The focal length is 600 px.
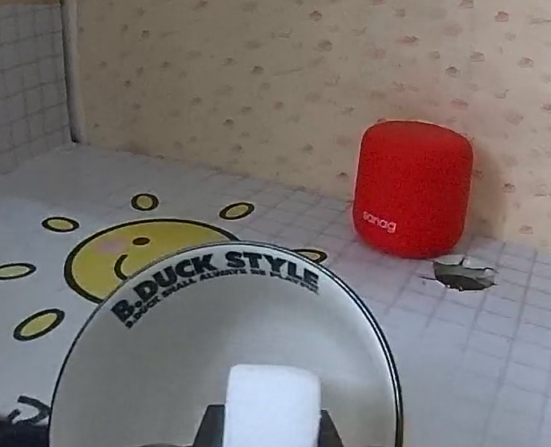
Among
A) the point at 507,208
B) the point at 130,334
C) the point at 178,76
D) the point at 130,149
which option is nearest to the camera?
the point at 130,334

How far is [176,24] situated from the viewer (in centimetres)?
49.5

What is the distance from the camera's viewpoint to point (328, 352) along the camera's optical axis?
17.2cm

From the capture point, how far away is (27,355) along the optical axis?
0.292 metres

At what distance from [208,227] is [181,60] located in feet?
0.555

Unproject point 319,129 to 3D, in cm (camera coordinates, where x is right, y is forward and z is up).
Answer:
(3.6, 47.6, 7.6)

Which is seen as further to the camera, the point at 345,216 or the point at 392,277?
the point at 345,216

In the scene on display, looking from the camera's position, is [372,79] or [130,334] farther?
[372,79]

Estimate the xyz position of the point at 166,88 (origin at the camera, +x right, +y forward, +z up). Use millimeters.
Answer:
(-98, 529, 124)

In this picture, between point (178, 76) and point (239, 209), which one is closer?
point (239, 209)

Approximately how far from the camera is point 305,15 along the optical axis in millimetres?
438

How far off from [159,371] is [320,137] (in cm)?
32.3

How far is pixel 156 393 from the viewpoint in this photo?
0.186m

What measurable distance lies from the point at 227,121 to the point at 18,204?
0.631 ft

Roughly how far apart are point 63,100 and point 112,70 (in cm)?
7.1

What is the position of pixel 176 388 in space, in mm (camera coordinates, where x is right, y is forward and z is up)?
(-33, 188, -54)

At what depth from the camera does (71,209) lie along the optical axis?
1.492ft

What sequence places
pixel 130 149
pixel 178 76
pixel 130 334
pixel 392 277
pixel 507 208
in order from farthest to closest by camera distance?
pixel 130 149, pixel 178 76, pixel 507 208, pixel 392 277, pixel 130 334

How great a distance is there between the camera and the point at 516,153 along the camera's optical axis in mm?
403

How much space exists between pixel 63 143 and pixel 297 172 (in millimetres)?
261

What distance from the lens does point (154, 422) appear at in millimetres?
184

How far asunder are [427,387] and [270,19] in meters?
0.308

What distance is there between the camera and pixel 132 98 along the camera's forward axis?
1.816 feet
